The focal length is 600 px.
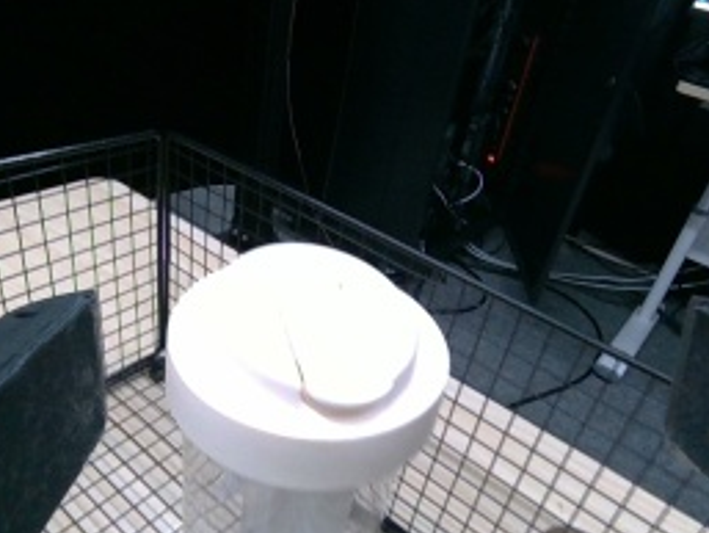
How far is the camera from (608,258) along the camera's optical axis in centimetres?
215.4

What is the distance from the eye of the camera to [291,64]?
153.1cm

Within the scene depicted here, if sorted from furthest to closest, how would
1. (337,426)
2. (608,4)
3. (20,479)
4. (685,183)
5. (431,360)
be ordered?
(685,183) > (608,4) > (431,360) > (337,426) > (20,479)

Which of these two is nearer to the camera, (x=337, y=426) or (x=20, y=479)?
(x=20, y=479)

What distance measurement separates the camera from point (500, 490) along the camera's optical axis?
368mm

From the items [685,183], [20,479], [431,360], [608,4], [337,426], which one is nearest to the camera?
[20,479]

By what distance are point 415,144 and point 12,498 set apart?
157.8 cm

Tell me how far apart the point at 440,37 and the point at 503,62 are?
1.495 feet

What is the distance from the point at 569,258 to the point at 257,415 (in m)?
2.167

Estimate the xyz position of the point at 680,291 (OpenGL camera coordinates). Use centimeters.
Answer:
(103.0, -7.9, -194.7)

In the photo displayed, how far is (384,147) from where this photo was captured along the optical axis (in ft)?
5.367

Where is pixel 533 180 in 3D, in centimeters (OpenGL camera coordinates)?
(52.5, 25.1, -178.9)

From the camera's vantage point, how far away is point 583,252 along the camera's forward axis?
2224 millimetres

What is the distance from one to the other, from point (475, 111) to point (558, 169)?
35.6 centimetres

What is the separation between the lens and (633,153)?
181.9 centimetres

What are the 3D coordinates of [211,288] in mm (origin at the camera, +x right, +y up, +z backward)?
(-46, -7, -189)

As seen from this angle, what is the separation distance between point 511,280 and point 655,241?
448mm

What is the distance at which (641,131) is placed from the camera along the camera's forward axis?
5.816ft

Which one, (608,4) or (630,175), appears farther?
(630,175)

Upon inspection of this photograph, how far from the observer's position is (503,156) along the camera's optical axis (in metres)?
2.001

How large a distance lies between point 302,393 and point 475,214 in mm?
1946

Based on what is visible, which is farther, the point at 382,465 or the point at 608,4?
the point at 608,4

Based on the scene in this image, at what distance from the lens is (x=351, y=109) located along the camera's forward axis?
5.350 feet
